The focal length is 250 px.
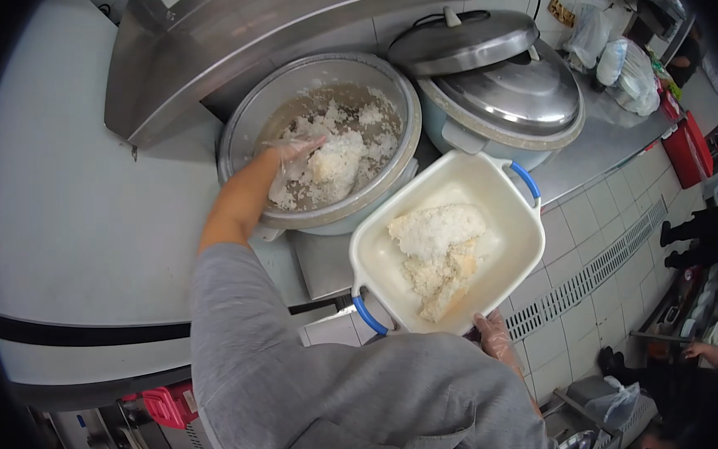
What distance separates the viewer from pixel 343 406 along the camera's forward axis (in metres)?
0.17

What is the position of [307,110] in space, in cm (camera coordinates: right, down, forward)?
(-15.3, -33.3, 68.3)

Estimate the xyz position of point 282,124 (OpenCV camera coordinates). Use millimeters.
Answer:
(-223, -289, 674)

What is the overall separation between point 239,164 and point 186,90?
0.32m

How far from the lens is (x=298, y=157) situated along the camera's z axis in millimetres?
525

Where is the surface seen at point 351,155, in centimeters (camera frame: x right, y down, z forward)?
(-1.6, -15.2, 54.5)

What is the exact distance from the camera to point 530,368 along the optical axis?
110.2 cm

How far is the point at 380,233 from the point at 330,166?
20.8cm

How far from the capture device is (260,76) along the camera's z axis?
0.57 meters

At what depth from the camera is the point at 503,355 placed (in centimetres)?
35.5

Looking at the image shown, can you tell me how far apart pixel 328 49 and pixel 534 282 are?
5.171 feet

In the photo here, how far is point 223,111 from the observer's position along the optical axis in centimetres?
61.3

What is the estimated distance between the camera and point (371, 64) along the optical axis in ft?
1.63

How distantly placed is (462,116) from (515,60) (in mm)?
202

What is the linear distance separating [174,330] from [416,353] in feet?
0.98

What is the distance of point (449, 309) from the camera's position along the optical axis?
0.54 metres

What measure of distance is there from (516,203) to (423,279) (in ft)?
0.93

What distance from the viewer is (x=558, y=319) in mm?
1139
